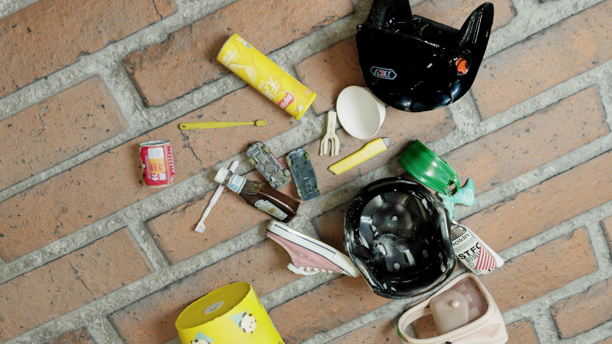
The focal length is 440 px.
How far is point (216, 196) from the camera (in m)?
0.988
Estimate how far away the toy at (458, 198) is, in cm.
103.7
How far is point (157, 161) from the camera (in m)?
0.914
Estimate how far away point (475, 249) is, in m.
1.017
